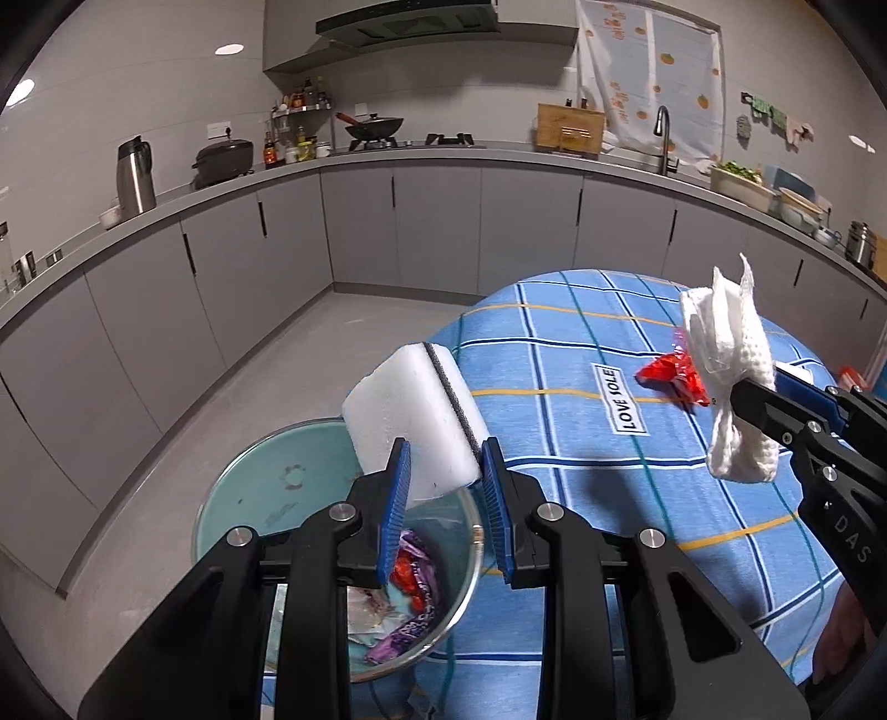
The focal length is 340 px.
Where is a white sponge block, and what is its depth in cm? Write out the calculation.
Location: (402, 401)
Edge pixels: (384, 361), (445, 493)
Size in the image = sqrt((445 - 384)^2 + (493 - 361)^2) = 145 px
Real size: about 5.5 cm
Distance from the camera = focal length * real size / size in the image = 340 * 5.5 / 145 = 12.9 cm
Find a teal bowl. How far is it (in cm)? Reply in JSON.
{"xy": [303, 468], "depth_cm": 30.6}
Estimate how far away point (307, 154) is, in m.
1.498
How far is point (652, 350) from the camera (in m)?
0.359
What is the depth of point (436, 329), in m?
1.557
